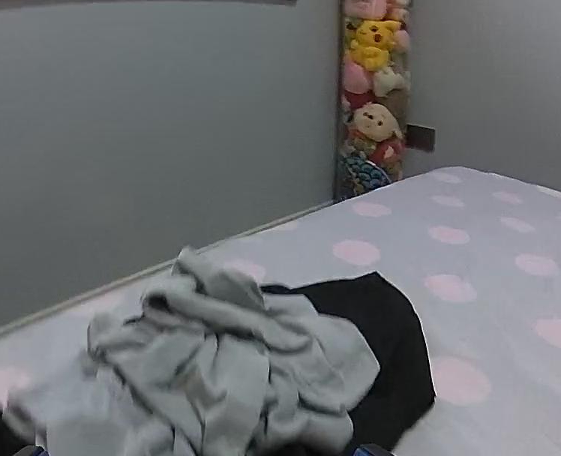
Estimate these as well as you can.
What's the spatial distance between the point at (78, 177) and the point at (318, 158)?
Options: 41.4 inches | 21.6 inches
41.4 inches

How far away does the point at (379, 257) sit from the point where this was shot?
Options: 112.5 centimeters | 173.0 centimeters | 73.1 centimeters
73.1 centimeters

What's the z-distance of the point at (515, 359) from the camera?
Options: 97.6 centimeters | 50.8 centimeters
50.8 centimeters

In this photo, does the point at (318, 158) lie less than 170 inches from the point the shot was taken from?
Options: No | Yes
Yes

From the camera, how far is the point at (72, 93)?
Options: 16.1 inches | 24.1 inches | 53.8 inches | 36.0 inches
53.8 inches

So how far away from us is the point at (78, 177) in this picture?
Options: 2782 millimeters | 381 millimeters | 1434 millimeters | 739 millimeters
1434 millimeters

